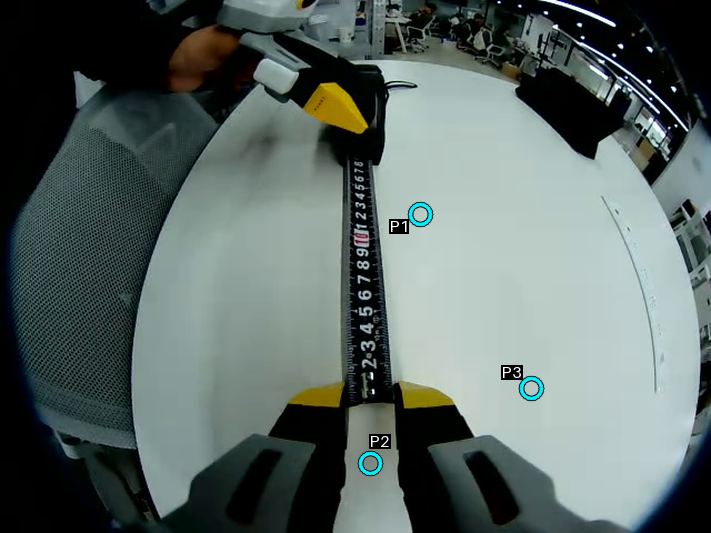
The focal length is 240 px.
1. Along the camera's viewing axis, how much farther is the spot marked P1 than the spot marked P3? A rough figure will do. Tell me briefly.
by 6 cm
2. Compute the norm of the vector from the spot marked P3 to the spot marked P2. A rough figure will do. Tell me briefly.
Around 12 cm.
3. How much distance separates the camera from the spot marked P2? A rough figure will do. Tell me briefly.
It's about 10 cm away.
